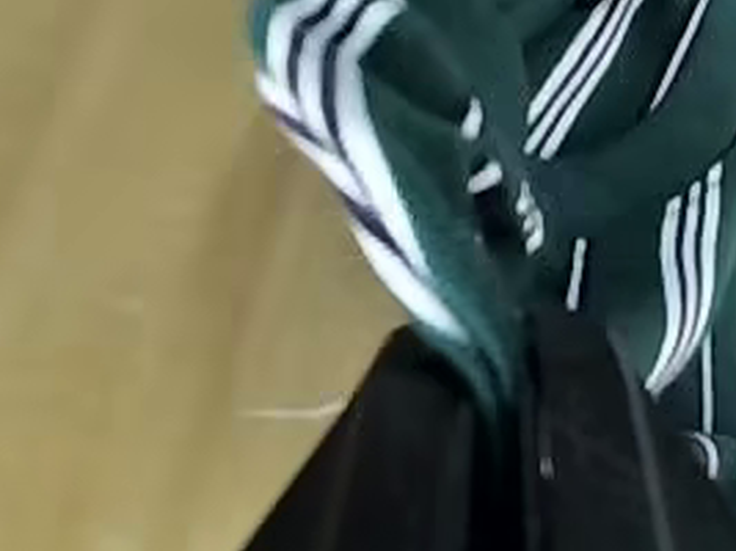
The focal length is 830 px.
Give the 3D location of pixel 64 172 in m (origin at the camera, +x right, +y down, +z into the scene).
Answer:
(-0.042, -0.014, 0.119)

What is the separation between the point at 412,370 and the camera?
73mm

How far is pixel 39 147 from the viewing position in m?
0.12

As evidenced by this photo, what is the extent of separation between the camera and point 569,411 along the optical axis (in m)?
0.07

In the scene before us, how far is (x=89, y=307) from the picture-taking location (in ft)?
0.38

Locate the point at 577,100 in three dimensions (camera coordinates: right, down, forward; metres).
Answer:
(0.045, -0.037, 0.174)

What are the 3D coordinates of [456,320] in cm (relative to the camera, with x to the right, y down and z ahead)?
(0.8, 0.4, 7.4)

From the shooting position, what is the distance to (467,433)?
6.7cm

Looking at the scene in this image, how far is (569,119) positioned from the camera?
172 mm

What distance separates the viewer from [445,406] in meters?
0.07

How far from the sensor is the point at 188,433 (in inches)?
4.67

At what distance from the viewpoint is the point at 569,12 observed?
0.18 metres
